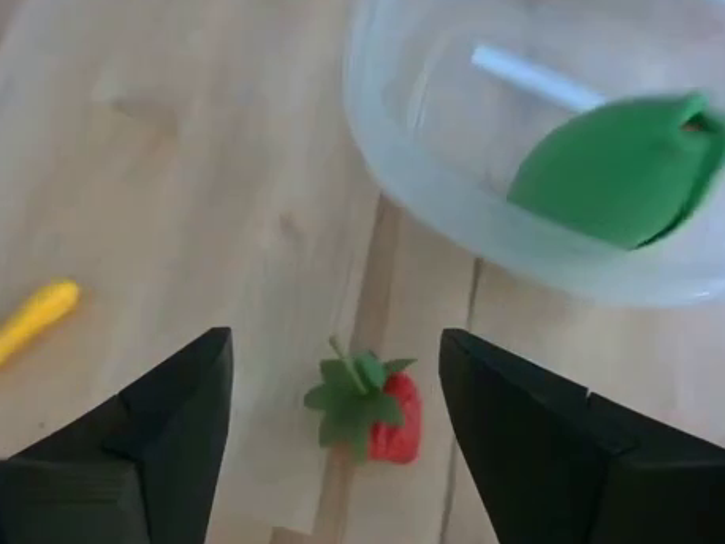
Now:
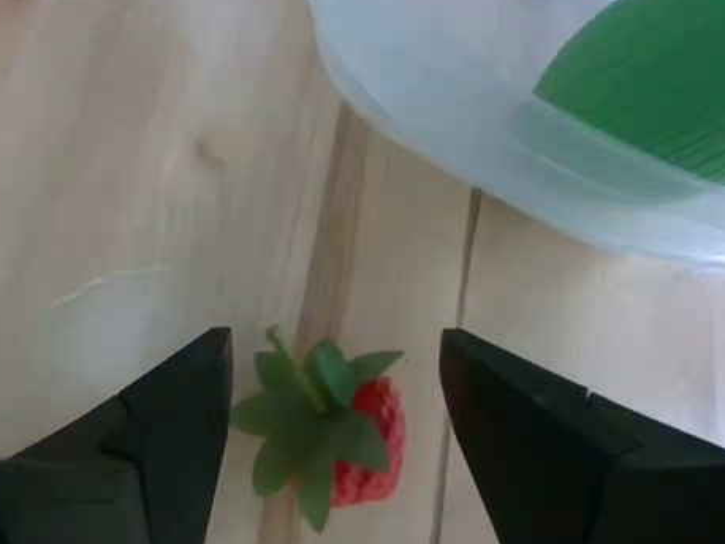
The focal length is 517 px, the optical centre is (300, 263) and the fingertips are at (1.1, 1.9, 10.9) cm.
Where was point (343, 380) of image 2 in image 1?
[378, 374]
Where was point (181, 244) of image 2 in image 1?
[273, 287]
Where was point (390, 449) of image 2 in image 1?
[410, 424]
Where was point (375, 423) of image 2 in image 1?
[399, 403]
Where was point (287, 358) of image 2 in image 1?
[342, 360]
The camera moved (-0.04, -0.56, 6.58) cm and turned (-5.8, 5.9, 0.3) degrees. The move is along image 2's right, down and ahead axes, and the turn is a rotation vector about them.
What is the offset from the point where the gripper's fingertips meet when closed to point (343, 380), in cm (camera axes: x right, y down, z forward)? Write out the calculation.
In image 1: (378, 374)
Lens distortion: small
With the camera's turn undone = (378, 374) rotated by (5.8, -5.9, -0.3) degrees = (324, 319)
Disparity in y = 319 - 380 = -61 px
Pixels from centre = 319 - 263 = 56 px
Depth = (focal length · move down - pixels from centre · move ahead) / disparity = (517 · (-0.56) - 56 · 6.58) / (-61) = (-289.52 - 368.48) / (-61) = -658 / (-61) = 10.8 cm
Right of the camera = (x - centre x) · depth / focal length = (343 - 300) · 10.8 / 517 = 0.9 cm
Down from the camera = (y - centre y) · depth / focal length = (380 - 263) · 10.8 / 517 = 2.4 cm
From the fingertips = (right, down, depth) - fingertips = (0.9, 2.4, 10.8) - (1.1, 1.9, 10.9) = (-0.2, 0.5, -0.1) cm
Between the fingers? yes
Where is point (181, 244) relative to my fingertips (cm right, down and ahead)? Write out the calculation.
In image 1: (273, 287)
Lens distortion: small
With the camera's turn undone = (273, 287) rotated by (5.8, -5.9, -0.3) degrees = (219, 235)
Disparity in x = 219 - 181 = 38 px
Pixels from centre = 219 - 300 = -81 px
Depth = (focal length · move right - pixels from centre · move ahead) / disparity = (517 · (-0.04) - (-81) · 6.58) / 38 = (-20.68 - (-532.98)) / 38 = 512.3 / 38 = 13.5 cm
Right of the camera = (x - centre x) · depth / focal length = (181 - 300) · 13.5 / 517 = -3.1 cm
Down from the camera = (y - centre y) · depth / focal length = (244 - 263) · 13.5 / 517 = -0.5 cm
From the fingertips = (right, down, depth) - fingertips = (-3.1, -0.5, 13.5) - (1.1, 1.9, 10.9) = (-4.2, -2.4, 2.6) cm
Between the fingers? no
